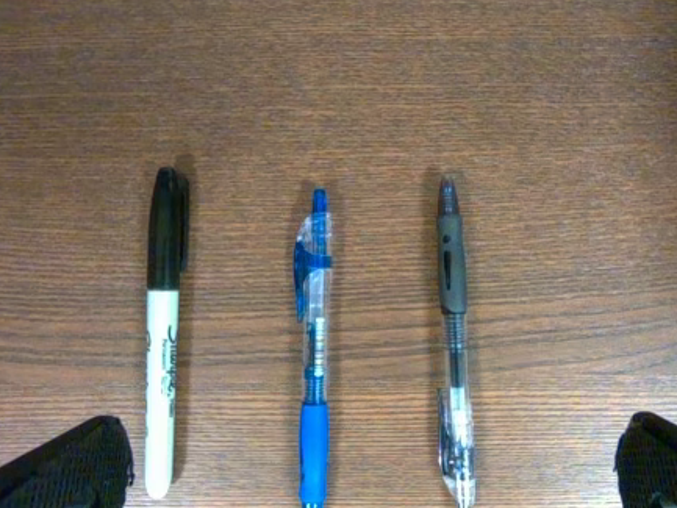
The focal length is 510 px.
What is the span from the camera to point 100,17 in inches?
9.08

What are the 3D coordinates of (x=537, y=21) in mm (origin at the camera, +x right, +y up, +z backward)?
(86, 101, -214)

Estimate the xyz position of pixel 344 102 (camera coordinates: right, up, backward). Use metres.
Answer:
(0.003, 0.065, -0.220)

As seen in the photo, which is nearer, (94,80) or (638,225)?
(638,225)

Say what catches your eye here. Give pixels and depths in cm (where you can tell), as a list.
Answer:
- blue pen (313, 355): 20.9 cm
- black-capped white marker (161, 327): 21.1 cm
- grey clear pen (454, 343)

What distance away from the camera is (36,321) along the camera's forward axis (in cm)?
22.8

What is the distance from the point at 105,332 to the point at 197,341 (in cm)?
4.0

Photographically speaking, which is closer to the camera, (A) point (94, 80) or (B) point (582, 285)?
(B) point (582, 285)

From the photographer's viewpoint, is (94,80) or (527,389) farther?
(94,80)

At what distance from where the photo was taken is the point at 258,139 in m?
0.222

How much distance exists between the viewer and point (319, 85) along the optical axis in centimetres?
22.1

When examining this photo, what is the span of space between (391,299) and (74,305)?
13.6 centimetres

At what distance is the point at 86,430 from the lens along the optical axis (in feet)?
0.289

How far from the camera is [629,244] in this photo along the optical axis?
0.207 m

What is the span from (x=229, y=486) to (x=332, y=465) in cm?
4.5

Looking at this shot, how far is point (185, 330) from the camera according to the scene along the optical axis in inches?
8.74

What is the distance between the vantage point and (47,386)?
0.742 ft

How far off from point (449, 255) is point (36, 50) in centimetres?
19.9
